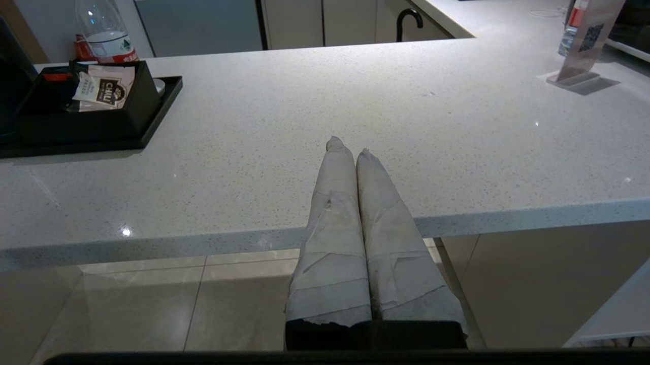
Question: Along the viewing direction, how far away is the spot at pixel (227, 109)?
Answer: About 57.0 cm.

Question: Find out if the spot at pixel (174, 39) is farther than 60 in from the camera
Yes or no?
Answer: Yes.

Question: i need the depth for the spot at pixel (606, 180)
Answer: About 40.4 cm.

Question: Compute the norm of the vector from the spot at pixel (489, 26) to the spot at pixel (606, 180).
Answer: About 65.0 cm.

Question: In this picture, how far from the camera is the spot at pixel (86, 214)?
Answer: About 38.3 cm.

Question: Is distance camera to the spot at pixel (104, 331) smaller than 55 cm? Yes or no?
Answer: No.

